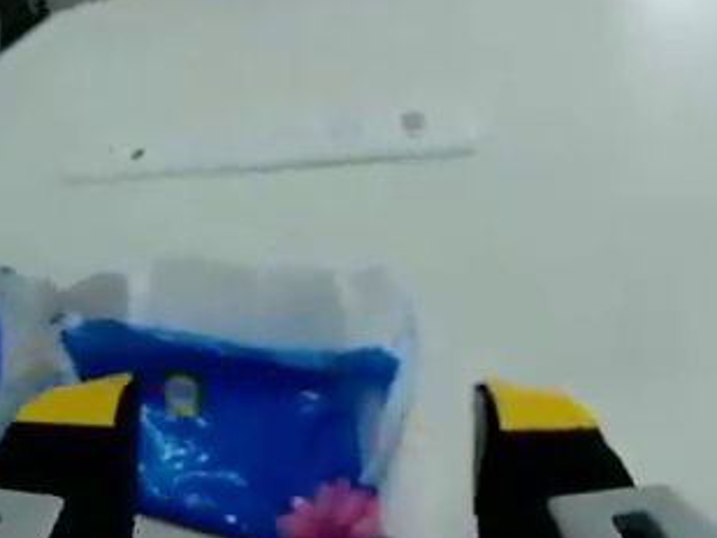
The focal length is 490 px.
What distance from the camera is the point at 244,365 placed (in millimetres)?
169

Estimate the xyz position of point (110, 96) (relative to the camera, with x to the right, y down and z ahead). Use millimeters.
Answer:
(-240, -161, 410)

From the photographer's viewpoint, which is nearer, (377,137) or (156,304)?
(156,304)

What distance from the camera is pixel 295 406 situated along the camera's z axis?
0.166 meters

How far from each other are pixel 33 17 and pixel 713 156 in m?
3.679

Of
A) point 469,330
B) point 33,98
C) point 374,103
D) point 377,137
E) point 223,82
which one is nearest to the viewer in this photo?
point 469,330

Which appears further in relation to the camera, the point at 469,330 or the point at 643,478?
the point at 469,330

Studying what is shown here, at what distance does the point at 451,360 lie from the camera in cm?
19.5

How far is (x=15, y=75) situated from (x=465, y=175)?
0.644 m

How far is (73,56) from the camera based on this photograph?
20.96 inches

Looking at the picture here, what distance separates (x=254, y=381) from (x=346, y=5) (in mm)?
452

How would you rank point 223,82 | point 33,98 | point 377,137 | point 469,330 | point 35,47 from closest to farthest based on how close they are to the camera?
point 469,330
point 377,137
point 223,82
point 33,98
point 35,47

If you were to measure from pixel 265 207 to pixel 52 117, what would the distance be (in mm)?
307

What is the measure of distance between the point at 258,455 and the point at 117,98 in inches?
15.08

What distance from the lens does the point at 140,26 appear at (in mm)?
559

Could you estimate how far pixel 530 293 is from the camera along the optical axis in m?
0.211

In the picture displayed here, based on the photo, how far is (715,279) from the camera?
0.634 ft

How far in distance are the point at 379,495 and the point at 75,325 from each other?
0.400ft

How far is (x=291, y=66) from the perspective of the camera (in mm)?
390

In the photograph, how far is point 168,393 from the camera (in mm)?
175

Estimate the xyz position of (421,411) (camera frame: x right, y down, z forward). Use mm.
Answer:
(24, 55, 182)

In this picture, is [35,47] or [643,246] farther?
[35,47]

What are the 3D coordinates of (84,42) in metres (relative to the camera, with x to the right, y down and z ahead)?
(-0.389, -0.311, 0.566)
